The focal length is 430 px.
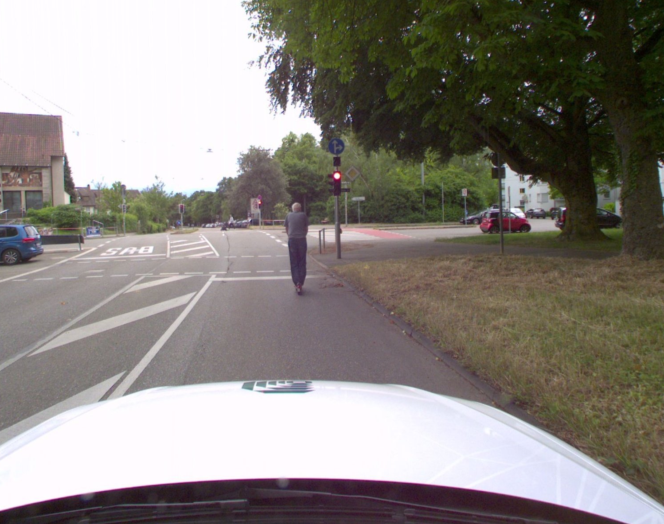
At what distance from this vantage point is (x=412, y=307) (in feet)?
21.7

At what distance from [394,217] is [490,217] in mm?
17034

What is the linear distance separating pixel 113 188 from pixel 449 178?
58428 millimetres

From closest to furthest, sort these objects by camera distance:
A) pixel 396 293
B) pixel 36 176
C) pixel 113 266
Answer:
pixel 396 293
pixel 113 266
pixel 36 176

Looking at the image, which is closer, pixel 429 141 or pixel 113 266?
pixel 113 266

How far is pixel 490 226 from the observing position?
2961 cm

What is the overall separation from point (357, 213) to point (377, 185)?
147 inches

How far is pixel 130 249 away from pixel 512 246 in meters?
17.7

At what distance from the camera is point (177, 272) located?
12453 millimetres

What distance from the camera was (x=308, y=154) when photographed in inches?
2846

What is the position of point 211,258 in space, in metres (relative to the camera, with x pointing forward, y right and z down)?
(16.52, -4.80, -0.15)

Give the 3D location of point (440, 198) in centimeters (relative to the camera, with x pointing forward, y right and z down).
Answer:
(4941, 1166, -705)

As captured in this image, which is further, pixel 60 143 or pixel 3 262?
pixel 60 143

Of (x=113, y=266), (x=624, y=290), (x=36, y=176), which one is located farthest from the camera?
(x=36, y=176)

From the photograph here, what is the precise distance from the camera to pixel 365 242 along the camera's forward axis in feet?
76.9

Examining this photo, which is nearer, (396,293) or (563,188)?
(396,293)

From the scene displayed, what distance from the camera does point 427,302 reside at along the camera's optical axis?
6.64 m

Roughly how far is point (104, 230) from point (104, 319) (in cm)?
4185

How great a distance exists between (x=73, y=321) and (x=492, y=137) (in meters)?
15.1

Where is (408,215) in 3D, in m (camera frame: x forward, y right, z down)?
(46.92, 7.77, -5.00)

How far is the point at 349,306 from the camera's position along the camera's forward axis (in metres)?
7.73

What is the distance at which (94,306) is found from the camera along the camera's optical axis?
7.53 m

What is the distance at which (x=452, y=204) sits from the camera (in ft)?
159
